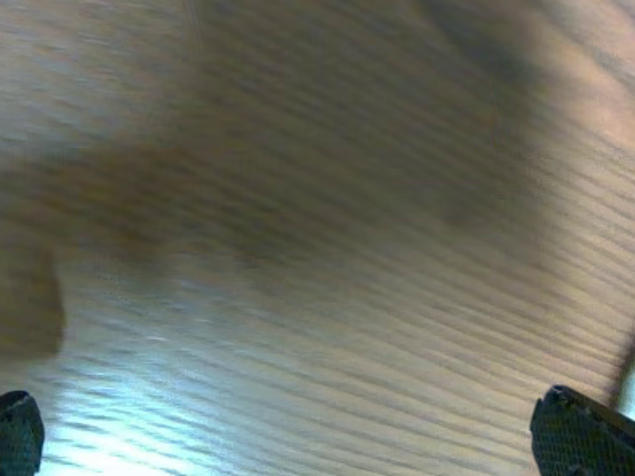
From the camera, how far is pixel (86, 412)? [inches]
It's roughly 4.4 in from the lens.
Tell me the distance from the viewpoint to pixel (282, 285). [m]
Approximately 0.122 m.
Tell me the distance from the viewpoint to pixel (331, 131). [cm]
Somewhere near 12.1 cm.
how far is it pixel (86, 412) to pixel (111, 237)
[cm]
About 3.9 cm apart.
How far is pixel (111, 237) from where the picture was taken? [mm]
Close to 108 mm.
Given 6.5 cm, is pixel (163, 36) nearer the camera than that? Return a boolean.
false
